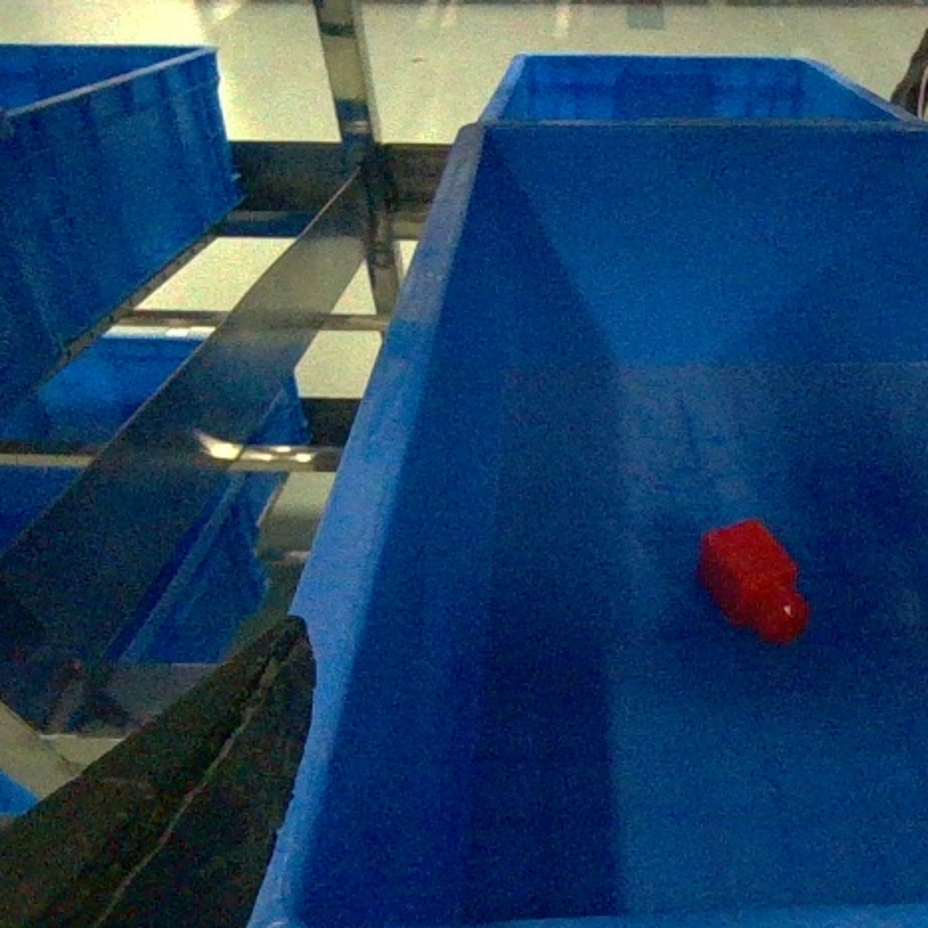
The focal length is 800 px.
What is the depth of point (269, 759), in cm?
8.2
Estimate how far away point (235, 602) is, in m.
0.942
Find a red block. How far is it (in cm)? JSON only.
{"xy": [749, 582], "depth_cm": 36.7}
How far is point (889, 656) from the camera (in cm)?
37.7
